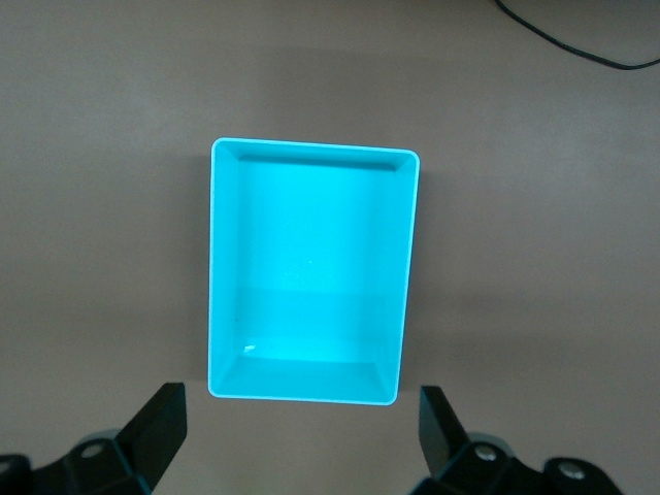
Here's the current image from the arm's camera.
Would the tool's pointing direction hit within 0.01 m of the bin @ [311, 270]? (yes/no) no
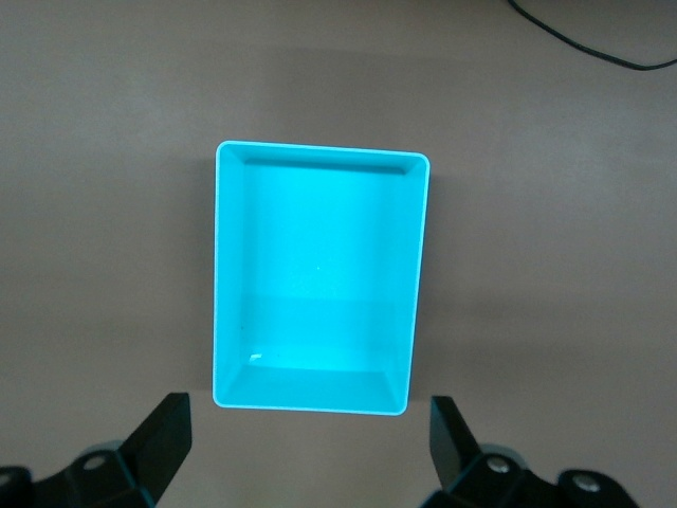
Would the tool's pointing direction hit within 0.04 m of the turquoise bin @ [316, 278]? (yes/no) yes
